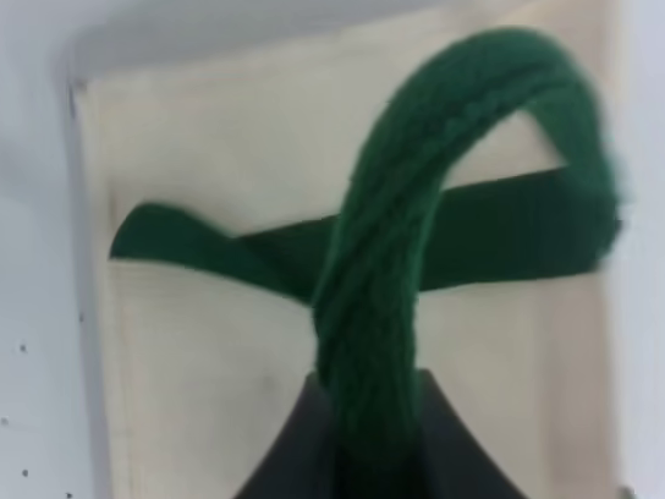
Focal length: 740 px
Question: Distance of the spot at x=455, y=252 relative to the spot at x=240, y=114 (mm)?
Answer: 123

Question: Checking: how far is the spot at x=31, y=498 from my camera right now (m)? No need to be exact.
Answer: 0.36

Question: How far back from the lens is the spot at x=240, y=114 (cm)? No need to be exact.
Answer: 36

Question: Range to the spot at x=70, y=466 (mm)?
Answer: 364

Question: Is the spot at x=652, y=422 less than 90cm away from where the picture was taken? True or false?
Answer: true

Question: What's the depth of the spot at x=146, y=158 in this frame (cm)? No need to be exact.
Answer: 36

